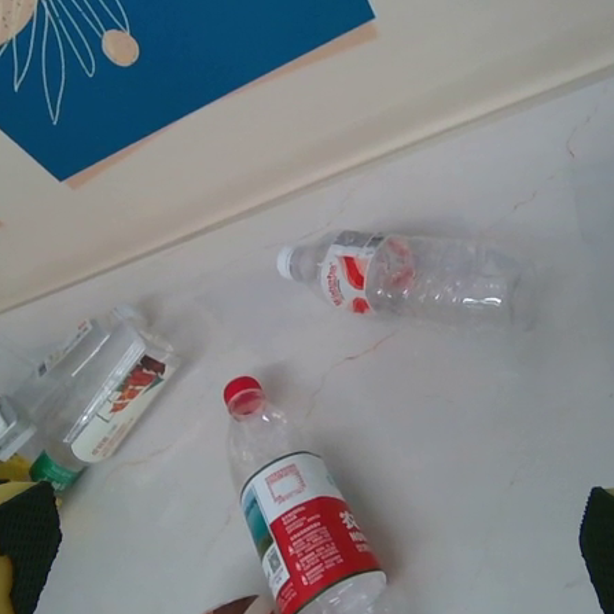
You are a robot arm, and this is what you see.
**Do you know how wide the bottle at [444, 280] is? Roughly is fine. Spell it out.**
sixty millimetres

**distance from camera to the bottle at [444, 280]? Roughly is fine. Spell it out.**
three hundred seventy-four millimetres

